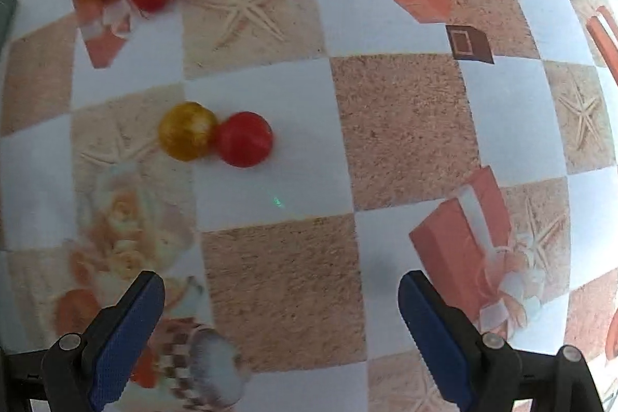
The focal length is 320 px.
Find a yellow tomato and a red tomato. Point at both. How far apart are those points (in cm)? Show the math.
Yellow tomato: at (187, 130), depth ≈ 11.3 cm
Red tomato: at (244, 138), depth ≈ 11.3 cm
Gap in the image plane ≈ 2.2 cm
Depth gap = 11.3 - 11.3 = 0.0 cm
Total distance = √(gap in the image plane² + depth gap²) = √(2.2² + 0.0²) = 2.2 cm
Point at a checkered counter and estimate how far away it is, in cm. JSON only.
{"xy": [402, 125], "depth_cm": 12.6}
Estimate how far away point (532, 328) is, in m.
0.12
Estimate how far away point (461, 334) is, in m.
0.07
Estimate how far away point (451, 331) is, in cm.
7.2
